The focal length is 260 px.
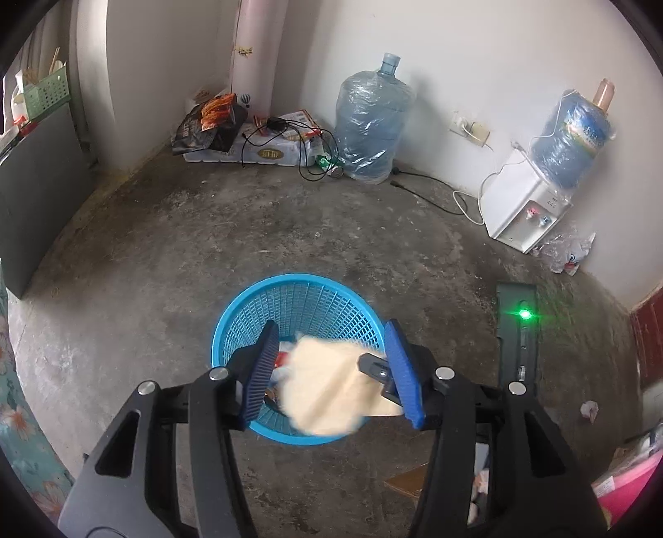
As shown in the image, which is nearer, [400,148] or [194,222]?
[194,222]

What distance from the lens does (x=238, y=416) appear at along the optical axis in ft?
0.213

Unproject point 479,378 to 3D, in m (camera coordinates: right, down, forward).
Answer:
(0.413, 0.324, 0.582)

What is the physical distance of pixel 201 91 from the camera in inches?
34.05

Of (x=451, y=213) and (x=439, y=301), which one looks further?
(x=451, y=213)

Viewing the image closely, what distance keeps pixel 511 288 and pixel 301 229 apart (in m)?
0.660

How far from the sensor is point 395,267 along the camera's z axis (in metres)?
0.737

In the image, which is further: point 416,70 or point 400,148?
point 400,148

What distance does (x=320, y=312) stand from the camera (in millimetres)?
443

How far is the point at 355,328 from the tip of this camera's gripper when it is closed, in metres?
0.289

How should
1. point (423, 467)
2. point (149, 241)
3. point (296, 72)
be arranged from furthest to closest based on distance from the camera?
point (296, 72), point (149, 241), point (423, 467)

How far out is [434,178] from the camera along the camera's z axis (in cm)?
110.3

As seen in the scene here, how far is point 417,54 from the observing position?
0.689 metres

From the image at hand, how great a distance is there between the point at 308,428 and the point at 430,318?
0.513 metres

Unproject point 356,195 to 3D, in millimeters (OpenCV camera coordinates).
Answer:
(80, -244, 885)

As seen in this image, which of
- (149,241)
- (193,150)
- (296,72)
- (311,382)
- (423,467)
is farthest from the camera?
(296,72)

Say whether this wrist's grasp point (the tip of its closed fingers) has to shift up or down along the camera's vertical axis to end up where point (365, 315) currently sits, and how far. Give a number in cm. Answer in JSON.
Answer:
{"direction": "down", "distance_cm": 4.5}

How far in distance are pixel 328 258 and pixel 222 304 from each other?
30.9 cm

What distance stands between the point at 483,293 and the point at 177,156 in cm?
127.3

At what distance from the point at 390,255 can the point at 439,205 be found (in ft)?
1.344

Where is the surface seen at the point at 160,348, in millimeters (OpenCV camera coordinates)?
(-399, 196, 462)

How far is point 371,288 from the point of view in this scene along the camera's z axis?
678 mm

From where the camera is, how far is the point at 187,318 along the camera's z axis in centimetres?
52.1

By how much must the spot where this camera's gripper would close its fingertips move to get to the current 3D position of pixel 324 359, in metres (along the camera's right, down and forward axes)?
(-0.011, 0.078, 0.153)

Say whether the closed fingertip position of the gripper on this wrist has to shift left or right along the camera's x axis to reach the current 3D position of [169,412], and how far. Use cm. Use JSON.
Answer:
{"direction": "left", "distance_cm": 5.6}

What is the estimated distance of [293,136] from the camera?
85.0cm

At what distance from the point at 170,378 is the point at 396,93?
1030 millimetres
